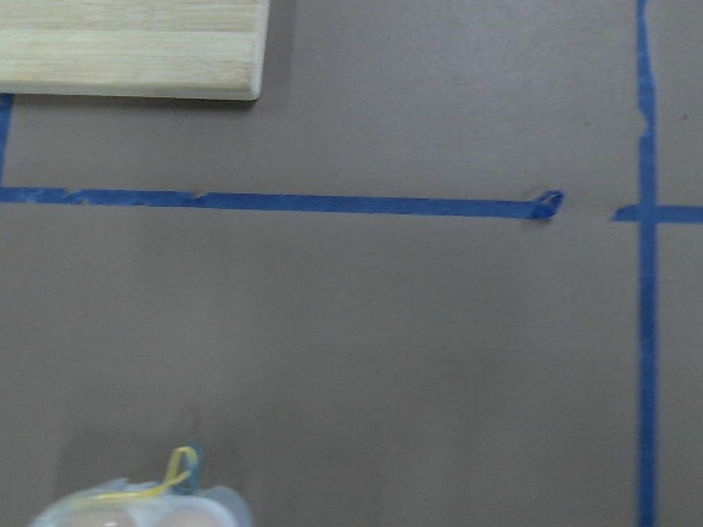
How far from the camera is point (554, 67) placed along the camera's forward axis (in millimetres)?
337

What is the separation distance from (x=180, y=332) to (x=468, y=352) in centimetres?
16.8

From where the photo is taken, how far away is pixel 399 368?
32.3 centimetres

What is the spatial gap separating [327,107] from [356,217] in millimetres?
71

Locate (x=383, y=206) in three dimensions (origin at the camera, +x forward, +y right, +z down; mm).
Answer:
(334, 19, -34)

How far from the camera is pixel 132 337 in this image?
1.101 ft

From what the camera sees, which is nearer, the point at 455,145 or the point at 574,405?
the point at 574,405

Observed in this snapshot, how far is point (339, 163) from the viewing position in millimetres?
339

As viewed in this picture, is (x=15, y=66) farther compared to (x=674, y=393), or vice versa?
(x=15, y=66)

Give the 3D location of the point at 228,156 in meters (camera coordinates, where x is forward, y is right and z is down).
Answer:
(0.344, -0.076, -0.066)

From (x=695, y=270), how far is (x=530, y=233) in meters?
0.092

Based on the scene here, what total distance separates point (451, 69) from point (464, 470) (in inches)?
9.20

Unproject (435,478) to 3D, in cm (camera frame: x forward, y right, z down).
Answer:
(31.5, 4.6, 11.9)

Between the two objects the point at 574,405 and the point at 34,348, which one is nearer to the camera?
the point at 574,405

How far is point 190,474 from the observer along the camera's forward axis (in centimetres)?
32.2

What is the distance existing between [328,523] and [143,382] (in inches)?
5.26

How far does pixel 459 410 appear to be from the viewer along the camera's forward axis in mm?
318

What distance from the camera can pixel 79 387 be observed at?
0.334 metres

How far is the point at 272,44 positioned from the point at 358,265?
151 millimetres

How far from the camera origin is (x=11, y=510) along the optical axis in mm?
329

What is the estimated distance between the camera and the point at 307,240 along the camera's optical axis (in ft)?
1.098
